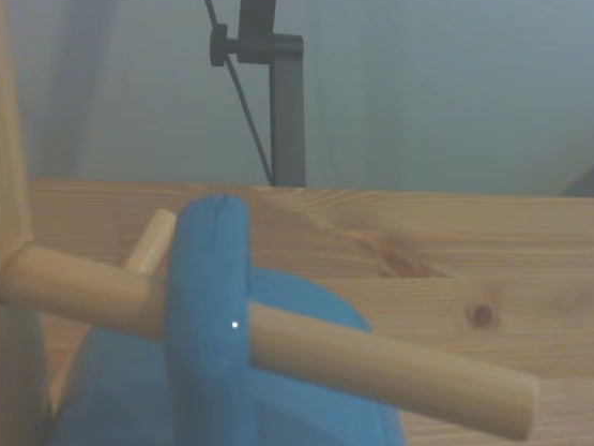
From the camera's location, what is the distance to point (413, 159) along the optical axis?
86.2cm

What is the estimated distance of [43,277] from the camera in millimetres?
101

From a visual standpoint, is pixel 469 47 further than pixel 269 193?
Yes

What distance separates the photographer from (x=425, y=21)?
0.720 meters

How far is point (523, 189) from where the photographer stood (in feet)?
3.075

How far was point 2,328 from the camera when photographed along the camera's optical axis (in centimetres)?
10.7

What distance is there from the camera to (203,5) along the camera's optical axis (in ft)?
2.208

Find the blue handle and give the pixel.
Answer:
[211,330]

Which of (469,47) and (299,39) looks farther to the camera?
(469,47)

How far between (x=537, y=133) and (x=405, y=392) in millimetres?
843

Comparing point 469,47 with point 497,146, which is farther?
point 497,146

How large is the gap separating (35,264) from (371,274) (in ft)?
1.087

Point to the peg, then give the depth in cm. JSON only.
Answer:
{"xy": [374, 371], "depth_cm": 9.1}

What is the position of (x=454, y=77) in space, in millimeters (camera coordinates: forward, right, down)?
(780, 185, -171)

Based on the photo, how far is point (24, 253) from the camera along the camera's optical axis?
10.3cm

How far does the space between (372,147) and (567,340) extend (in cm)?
46.2

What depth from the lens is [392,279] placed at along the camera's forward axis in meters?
0.421

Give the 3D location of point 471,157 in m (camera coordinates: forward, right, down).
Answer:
(0.877, 0.232, -0.088)

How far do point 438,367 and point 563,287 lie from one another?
0.393m
